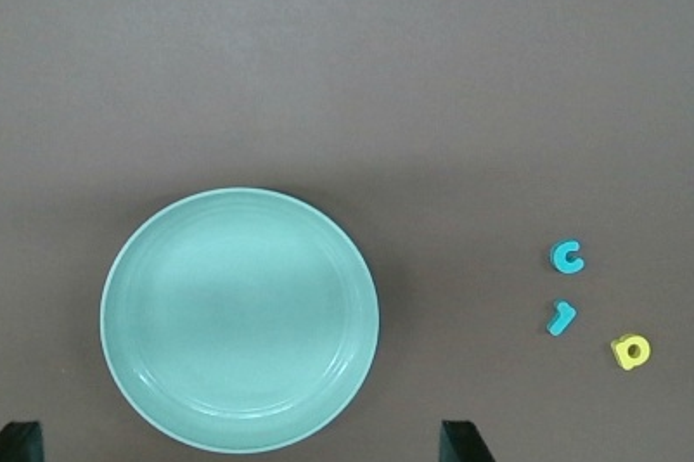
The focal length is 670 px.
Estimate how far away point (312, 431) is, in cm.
48.6
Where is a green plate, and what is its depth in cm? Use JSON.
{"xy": [239, 320], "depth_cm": 49.8}
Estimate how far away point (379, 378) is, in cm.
51.3
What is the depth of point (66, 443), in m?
0.512
